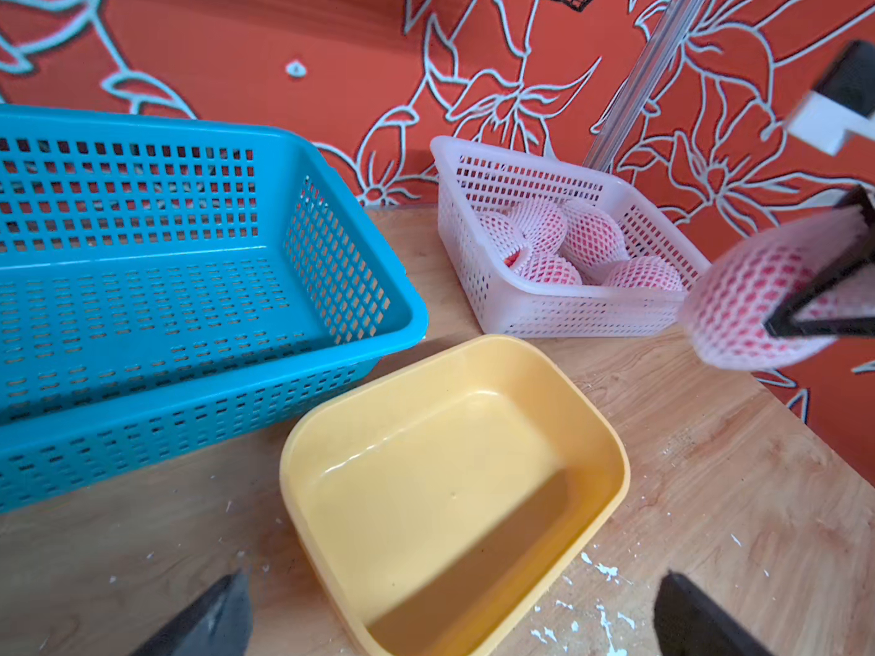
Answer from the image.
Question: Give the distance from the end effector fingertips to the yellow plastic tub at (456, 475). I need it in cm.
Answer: The gap is 24.6 centimetres.

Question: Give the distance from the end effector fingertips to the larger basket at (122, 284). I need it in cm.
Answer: The gap is 38.6 centimetres.

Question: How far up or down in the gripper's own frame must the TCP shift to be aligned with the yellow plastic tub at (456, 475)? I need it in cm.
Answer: It's 14.4 centimetres down.

